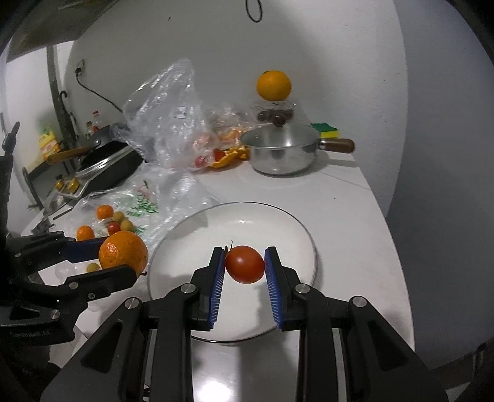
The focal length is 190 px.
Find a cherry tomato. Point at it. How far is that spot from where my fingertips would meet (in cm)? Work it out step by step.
Where the fingertips would meet: pixel (245, 254), depth: about 12.9 cm
Cherry tomato: pixel (244, 263), depth: about 11.4 cm
Ahead = object depth - fingertip depth = 11.4 - 12.9 = -1.5 cm
Right of the fingertips: about -0.1 cm
Down from the fingertips: about 0.2 cm
Straight-line distance = sqrt(ahead^2 + right^2 + down^2) = sqrt((-1.5)^2 + (-0.1)^2 + 0.2^2) = 1.5 cm
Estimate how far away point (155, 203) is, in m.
0.328
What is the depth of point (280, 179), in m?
0.354
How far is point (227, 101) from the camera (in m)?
0.598
